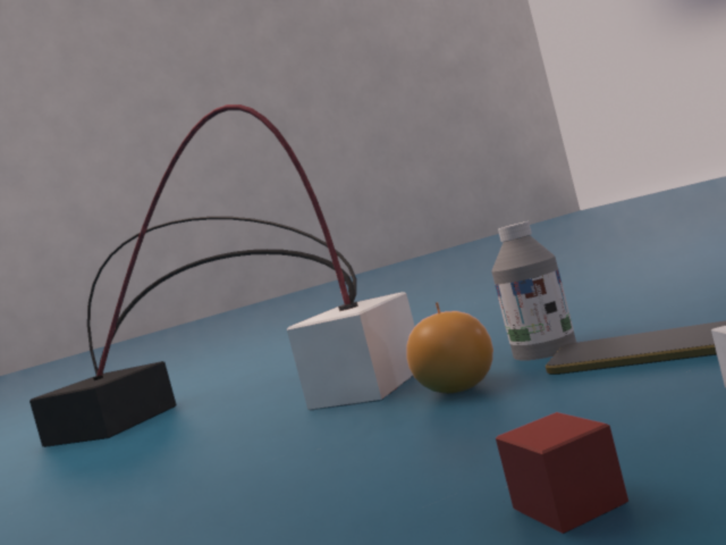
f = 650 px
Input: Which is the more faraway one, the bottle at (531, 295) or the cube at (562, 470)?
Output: The bottle
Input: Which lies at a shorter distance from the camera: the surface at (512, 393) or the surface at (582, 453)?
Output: The surface at (582, 453)
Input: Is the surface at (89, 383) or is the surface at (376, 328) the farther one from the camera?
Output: The surface at (89, 383)
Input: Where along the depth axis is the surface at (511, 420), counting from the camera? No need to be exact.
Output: About 450 mm
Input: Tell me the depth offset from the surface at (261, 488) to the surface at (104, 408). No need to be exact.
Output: About 330 mm
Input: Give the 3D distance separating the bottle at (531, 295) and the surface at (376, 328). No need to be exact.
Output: About 150 mm
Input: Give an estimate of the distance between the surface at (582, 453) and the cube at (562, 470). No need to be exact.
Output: About 13 mm
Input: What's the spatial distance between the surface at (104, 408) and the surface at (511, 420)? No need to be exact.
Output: About 528 mm
